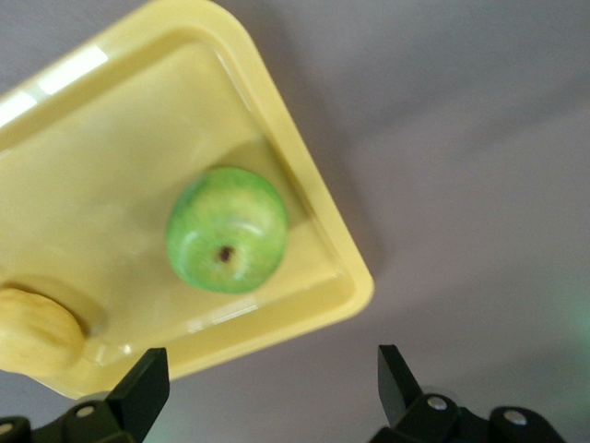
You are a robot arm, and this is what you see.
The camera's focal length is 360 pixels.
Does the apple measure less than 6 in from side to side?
yes
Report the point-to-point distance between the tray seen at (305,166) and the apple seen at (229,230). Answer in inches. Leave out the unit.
2.5
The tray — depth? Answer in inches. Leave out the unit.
8.9
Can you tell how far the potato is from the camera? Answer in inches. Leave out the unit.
11.1
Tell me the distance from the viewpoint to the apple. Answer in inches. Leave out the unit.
8.0
